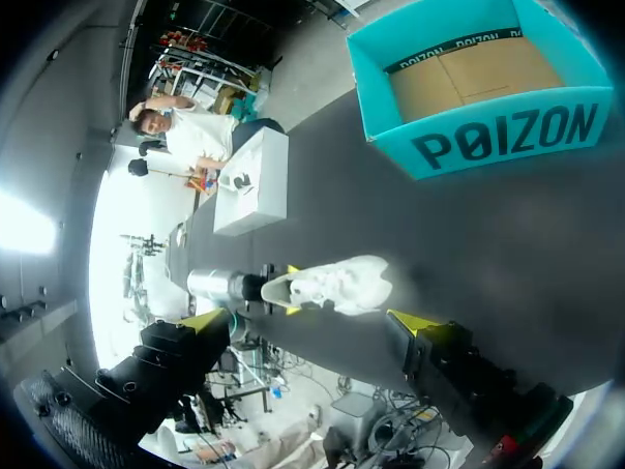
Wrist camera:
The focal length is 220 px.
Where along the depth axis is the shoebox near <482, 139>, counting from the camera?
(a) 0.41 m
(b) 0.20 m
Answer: b
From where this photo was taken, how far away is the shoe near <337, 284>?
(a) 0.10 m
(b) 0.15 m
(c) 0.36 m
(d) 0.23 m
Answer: c
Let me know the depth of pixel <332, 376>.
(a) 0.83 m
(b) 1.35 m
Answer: b
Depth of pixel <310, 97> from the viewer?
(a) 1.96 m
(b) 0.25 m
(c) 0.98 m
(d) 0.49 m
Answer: a
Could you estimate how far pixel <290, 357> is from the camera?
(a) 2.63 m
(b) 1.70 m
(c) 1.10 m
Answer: b
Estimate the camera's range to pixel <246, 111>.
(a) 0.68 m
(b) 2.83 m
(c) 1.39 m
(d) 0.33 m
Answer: b
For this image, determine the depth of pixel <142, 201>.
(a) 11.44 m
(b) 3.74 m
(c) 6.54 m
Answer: b
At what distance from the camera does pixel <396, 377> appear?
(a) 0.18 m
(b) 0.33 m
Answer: b
